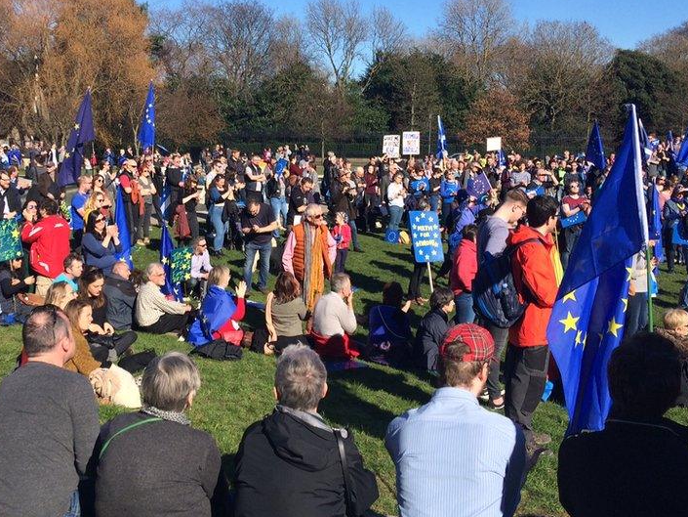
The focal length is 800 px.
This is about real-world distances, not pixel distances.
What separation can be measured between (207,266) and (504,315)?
672cm

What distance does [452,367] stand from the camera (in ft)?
13.3

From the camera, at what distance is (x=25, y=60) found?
4331 cm

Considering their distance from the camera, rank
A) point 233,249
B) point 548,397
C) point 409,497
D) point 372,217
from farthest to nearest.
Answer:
point 372,217
point 233,249
point 548,397
point 409,497

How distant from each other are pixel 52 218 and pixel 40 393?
22.5ft

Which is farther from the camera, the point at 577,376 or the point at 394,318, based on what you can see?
the point at 394,318

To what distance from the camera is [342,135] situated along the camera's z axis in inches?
1996

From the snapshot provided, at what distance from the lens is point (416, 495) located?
12.2 feet

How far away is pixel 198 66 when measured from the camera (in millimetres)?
63150

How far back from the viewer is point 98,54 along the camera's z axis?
42.9m

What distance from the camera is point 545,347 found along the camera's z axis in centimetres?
655

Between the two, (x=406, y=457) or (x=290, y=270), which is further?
(x=290, y=270)

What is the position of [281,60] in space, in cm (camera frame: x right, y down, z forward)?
(-552, -1749, 7031)

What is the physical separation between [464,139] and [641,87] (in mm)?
11414

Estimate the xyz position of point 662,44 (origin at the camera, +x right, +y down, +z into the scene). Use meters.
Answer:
(29.57, -19.89, 75.60)

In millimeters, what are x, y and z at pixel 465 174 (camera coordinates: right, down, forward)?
(3197, -2204, 21128)

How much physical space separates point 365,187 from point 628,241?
15.3 metres

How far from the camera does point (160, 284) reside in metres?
10.4

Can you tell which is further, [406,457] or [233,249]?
[233,249]

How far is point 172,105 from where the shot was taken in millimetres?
49358

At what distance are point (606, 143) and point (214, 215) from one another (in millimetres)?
39959

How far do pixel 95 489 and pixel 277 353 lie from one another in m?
5.50

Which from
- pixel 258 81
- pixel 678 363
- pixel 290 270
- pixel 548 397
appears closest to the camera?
pixel 678 363
